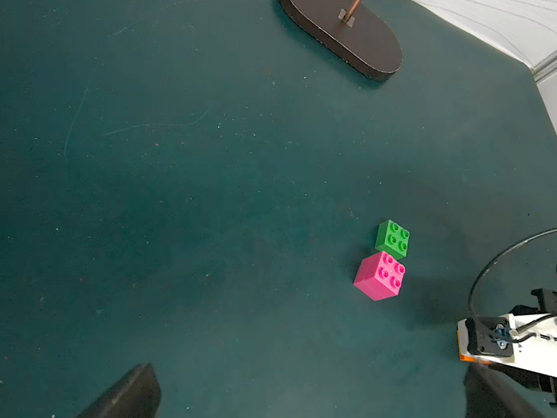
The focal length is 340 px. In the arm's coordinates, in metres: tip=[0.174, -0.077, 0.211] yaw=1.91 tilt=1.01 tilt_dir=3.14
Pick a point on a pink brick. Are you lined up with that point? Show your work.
Pink brick: pixel (381, 276)
Where the gripper would land, going straight down: (190, 377)
Offset right in the picture ~ 0.161 m
Offset up in the picture ~ 0.082 m
Picture right, in the arm's axes = (cos(yaw), sin(yaw)) = (cos(1.91), sin(1.91)) = (-0.333, 0.943)
Picture up, in the arm's axes = (-sin(yaw), cos(yaw)) = (-0.943, -0.333)
Move = offset right * picture right + offset up * picture up = 0.161 * (-0.333, 0.943) + 0.082 * (-0.943, -0.333) = (-0.131, 0.125) m
Target = tip + move = (0.174, -0.077) + (-0.131, 0.125) = (0.043, 0.048) m
Length of the move = sqrt((-0.131)**2 + 0.125**2) = 0.181 m
Lined up (within 0.02 m)? 0.181 >= 0.02, so no
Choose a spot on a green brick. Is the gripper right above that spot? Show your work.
Green brick: pixel (392, 239)
Where the gripper would land, going straight down: (190, 377)
Offset right in the picture ~ 0.196 m
Offset up in the picture ~ 0.130 m
Picture right, in the arm's axes = (cos(yaw), sin(yaw)) = (cos(1.91), sin(1.91)) = (-0.333, 0.943)
Picture up, in the arm's axes = (-sin(yaw), cos(yaw)) = (-0.943, -0.333)
Move = offset right * picture right + offset up * picture up = 0.196 * (-0.333, 0.943) + 0.130 * (-0.943, -0.333) = (-0.188, 0.142) m
Target = tip + move = (0.174, -0.077) + (-0.188, 0.142) = (-0.014, 0.065) m
Length of the move = sqrt((-0.188)**2 + 0.142**2) = 0.236 m
Lined up (within 0.02 m)? 0.236 >= 0.02, so no
